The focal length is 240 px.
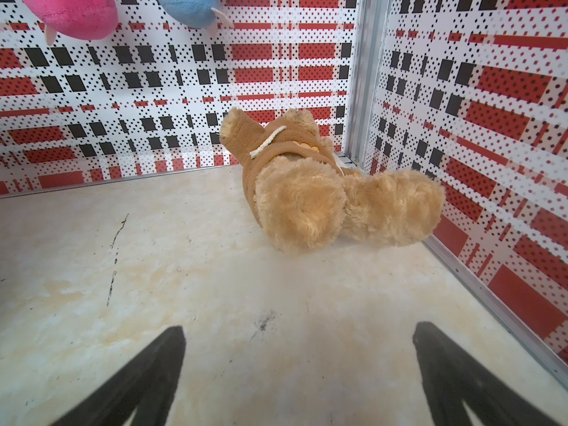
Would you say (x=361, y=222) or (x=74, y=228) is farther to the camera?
(x=74, y=228)

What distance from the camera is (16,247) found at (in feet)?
1.006

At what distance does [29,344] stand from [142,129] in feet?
1.115

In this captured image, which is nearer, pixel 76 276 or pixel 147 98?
pixel 76 276

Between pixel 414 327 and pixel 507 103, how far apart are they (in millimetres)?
238

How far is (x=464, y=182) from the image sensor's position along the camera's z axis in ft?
0.993

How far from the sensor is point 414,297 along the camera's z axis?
0.772ft

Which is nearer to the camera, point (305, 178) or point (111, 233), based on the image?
point (305, 178)

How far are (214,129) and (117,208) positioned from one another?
21.0 centimetres

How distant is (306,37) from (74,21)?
31.4 cm

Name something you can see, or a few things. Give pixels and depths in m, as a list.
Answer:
- brown teddy bear (322, 184): 0.163 m

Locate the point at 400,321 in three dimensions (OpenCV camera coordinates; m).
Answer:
(0.108, 0.094, 0.216)

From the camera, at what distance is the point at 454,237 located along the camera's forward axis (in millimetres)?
332

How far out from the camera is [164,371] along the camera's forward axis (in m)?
0.087

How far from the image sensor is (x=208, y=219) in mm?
342

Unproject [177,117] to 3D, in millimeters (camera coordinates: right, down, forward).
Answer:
(-194, -164, 447)

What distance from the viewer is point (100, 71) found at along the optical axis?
1.270ft

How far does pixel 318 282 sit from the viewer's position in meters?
0.253
